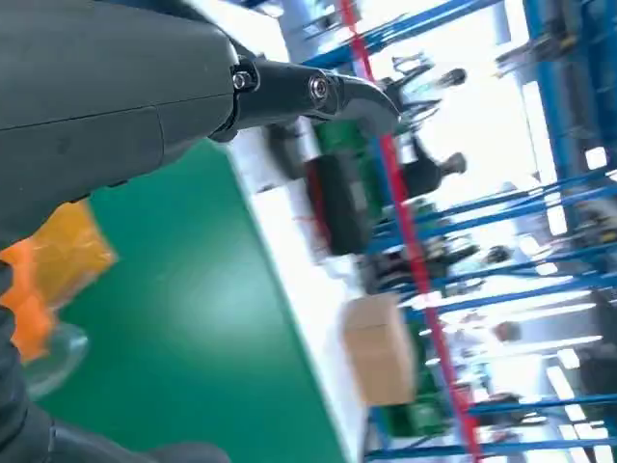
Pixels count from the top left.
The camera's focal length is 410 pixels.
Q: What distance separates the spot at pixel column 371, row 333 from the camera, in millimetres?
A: Around 987 mm.
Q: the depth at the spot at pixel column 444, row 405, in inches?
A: Around 110.1 in.
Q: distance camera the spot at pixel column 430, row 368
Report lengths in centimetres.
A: Around 281.5 cm.
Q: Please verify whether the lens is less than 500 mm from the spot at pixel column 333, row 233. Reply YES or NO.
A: NO.
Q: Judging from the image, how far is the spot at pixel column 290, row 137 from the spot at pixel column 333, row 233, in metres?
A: Around 0.300 m.
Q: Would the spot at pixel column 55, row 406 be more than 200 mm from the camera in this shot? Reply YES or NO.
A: YES.
